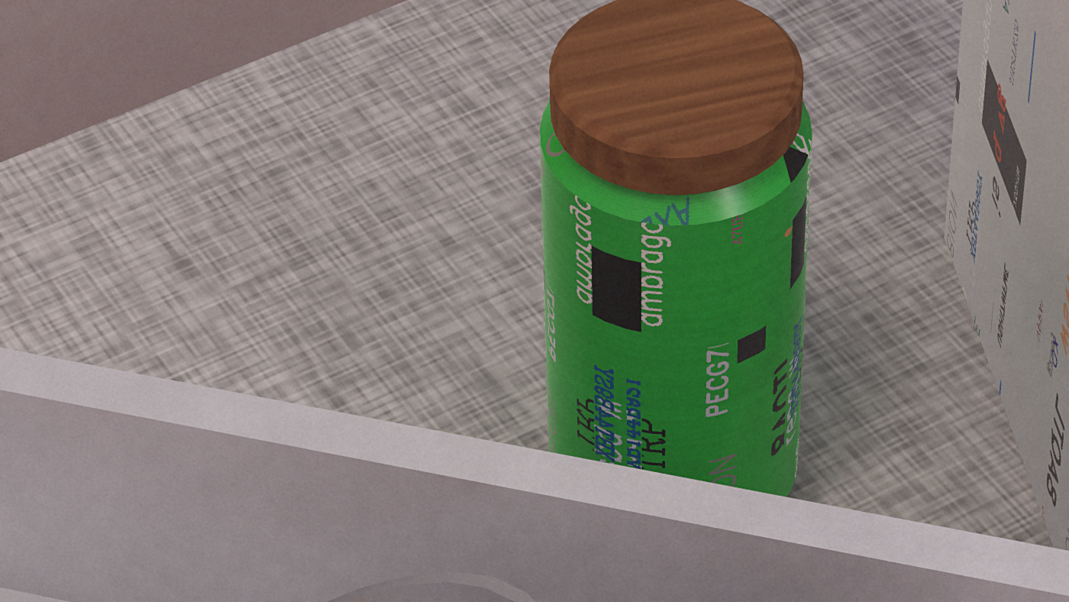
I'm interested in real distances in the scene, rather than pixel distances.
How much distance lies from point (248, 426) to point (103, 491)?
0.047 m

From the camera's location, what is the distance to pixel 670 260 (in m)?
0.817

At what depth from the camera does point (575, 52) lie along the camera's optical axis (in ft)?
2.695

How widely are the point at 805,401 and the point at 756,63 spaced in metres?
0.138

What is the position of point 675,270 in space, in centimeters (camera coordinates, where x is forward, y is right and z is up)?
(81.9, 3.2, 0.7)

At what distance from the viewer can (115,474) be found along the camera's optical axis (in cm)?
84.4

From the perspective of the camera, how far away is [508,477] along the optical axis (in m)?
0.811

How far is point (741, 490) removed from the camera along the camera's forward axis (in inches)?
31.76

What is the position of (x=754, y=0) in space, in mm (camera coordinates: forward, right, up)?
(1042, 63, 86)

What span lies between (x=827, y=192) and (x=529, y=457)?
0.198 m

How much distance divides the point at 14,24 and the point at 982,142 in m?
0.453

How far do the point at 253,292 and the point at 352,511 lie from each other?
0.476ft

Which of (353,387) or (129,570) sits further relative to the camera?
(353,387)

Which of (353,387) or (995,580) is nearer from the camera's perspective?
(995,580)

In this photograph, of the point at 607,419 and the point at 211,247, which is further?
the point at 211,247

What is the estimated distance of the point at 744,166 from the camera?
80.6 centimetres

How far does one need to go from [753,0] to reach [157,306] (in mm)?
202

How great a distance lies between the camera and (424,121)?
1008 millimetres

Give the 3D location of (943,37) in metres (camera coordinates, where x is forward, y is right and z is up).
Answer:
(1.029, 0.116, 0.075)

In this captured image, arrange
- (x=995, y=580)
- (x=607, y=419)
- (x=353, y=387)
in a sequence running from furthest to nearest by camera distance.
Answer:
(x=353, y=387) > (x=607, y=419) > (x=995, y=580)

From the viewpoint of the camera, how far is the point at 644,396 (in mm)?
850

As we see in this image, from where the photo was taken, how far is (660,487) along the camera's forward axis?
80.8 centimetres

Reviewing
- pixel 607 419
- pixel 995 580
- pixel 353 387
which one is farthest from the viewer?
pixel 353 387
